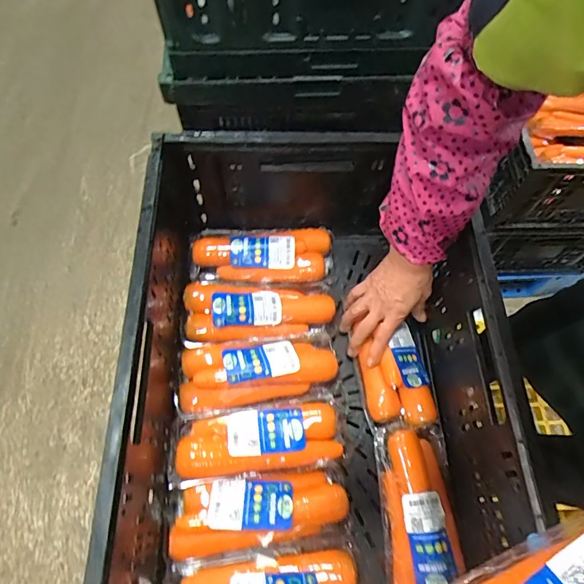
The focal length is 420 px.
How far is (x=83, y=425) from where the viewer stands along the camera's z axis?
1.226 metres

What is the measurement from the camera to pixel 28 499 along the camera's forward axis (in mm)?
1128

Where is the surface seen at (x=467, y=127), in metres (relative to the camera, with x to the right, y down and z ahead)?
(0.158, -0.148, 0.381)

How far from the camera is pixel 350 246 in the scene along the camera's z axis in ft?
2.436

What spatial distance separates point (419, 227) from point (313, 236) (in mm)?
231

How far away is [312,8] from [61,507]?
1294 millimetres

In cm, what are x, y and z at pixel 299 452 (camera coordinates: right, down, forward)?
(0.9, 20.5, 54.2)

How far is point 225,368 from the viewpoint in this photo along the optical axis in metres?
0.566

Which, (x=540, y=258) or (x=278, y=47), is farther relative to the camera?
(x=540, y=258)

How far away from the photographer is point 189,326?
60.9 centimetres

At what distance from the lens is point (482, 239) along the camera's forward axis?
0.478 metres

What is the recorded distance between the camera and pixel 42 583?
3.411 feet

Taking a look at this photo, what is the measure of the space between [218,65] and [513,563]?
2.710 feet

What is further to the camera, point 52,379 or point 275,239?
point 52,379

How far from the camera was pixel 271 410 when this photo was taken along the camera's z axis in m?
0.575

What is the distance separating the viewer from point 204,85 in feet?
2.596

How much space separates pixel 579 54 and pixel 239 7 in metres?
0.588

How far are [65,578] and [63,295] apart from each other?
0.802m

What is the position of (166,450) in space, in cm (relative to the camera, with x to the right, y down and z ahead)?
(-16.3, 20.5, 54.7)

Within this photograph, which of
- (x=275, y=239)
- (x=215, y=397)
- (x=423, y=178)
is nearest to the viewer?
(x=423, y=178)

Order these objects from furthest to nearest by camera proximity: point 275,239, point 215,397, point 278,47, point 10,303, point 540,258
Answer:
point 10,303, point 540,258, point 278,47, point 275,239, point 215,397

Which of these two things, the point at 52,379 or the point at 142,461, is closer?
the point at 142,461

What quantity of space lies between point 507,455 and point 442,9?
2.255ft
